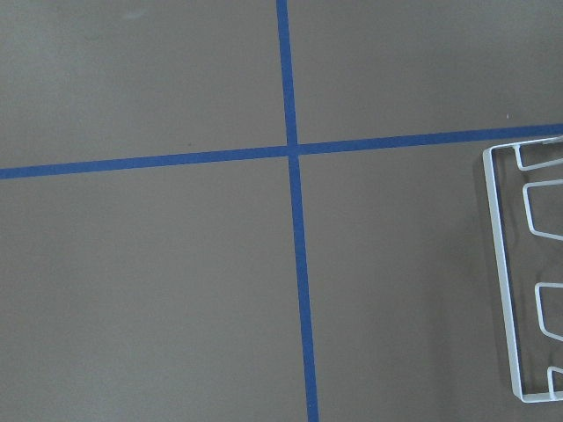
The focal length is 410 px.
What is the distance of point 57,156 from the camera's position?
399 millimetres

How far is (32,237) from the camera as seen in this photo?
1.304 feet

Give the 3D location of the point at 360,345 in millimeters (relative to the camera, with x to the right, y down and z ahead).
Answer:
(73, 123, 380)

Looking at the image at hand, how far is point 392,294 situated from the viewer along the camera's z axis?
0.380 metres

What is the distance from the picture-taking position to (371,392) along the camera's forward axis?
379mm

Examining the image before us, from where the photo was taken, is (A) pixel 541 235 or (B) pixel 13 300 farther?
(B) pixel 13 300

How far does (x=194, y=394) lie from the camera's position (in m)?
0.386

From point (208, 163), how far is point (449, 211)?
0.760ft

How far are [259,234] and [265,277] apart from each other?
0.135 feet

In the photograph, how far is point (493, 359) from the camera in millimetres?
373

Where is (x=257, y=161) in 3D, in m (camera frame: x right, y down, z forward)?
(-0.023, -0.049, 0.389)

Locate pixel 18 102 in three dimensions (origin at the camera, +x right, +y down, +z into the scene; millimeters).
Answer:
(-259, -109, 402)

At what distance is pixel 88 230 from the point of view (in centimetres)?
39.5

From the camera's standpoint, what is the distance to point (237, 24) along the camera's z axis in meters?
0.393

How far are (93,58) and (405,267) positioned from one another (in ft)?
1.188

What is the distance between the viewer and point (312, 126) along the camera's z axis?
0.388 m

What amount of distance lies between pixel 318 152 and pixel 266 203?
0.068 m

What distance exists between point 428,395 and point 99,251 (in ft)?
1.108

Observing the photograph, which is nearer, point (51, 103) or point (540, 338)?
point (540, 338)

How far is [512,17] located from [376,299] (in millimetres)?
294
